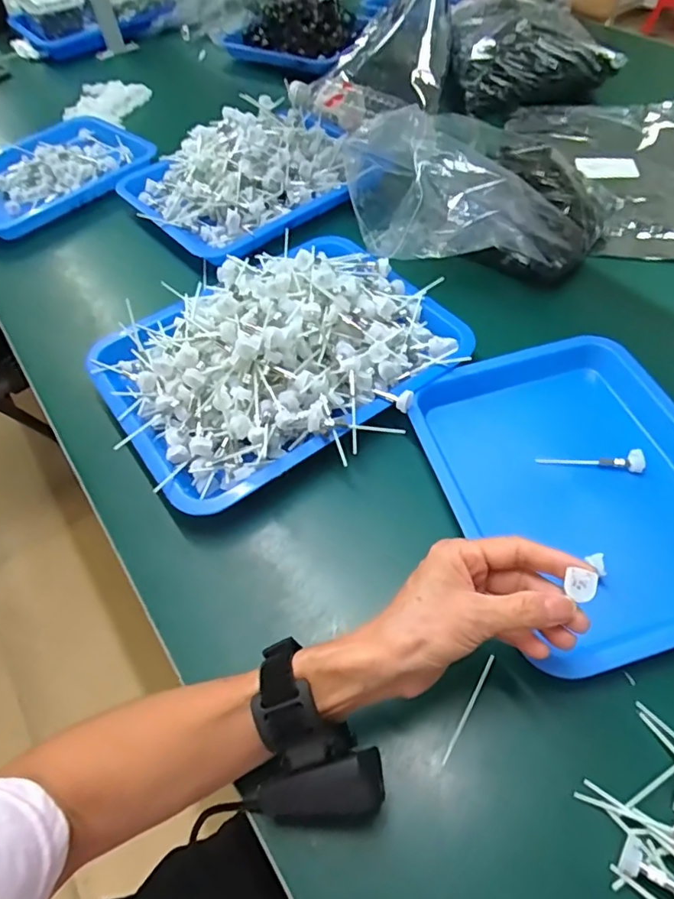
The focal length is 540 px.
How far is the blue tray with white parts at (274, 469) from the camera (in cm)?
51.8
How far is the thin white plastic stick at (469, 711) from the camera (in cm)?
36.6
